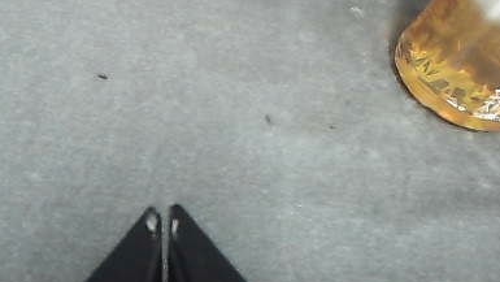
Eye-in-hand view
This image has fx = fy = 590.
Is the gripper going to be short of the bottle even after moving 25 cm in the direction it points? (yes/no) No
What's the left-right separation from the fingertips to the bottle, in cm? I'd say 12.7 cm right.
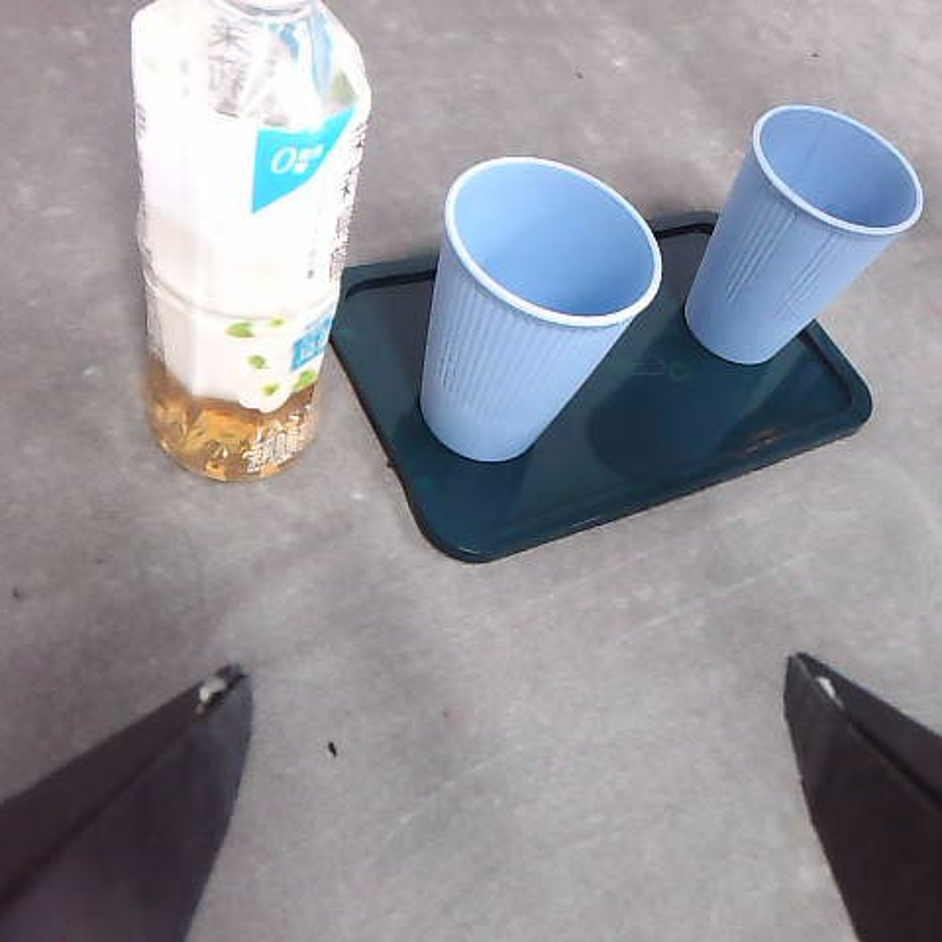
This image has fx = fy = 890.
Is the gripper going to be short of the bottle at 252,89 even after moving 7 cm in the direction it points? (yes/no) Yes
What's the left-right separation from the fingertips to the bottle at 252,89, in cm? I'd say 6.9 cm left.
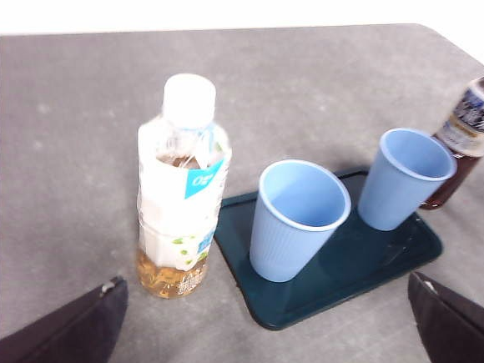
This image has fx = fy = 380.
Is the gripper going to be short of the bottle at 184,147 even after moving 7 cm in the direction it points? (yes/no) Yes
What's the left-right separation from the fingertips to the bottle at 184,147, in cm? I'd say 5.6 cm left.
